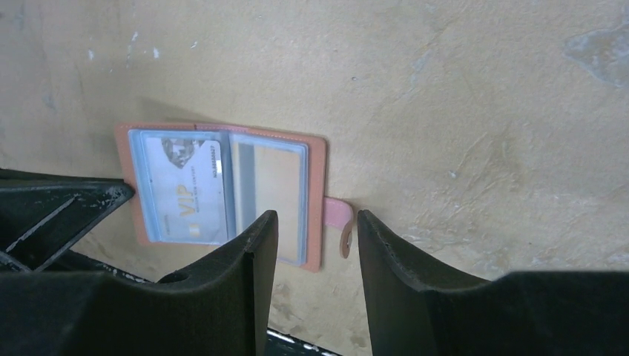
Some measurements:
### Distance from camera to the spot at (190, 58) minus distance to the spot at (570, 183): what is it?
Subtracting the depth of the spot at (570, 183) from that of the spot at (190, 58) gives 0.059 metres.

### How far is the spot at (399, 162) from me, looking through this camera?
The image puts the spot at (399, 162) at a depth of 0.195 metres.

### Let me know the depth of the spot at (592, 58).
Relative to the camera, the spot at (592, 58) sits at a depth of 0.145 metres.

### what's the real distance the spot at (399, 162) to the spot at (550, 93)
The actual distance between the spot at (399, 162) and the spot at (550, 93) is close to 0.082 metres.

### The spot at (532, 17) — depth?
The range from the camera to the spot at (532, 17) is 0.148 metres.

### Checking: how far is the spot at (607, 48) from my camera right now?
Along the camera's viewing axis, the spot at (607, 48) is 0.142 metres out.

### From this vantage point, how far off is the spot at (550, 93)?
The image puts the spot at (550, 93) at a depth of 0.155 metres.

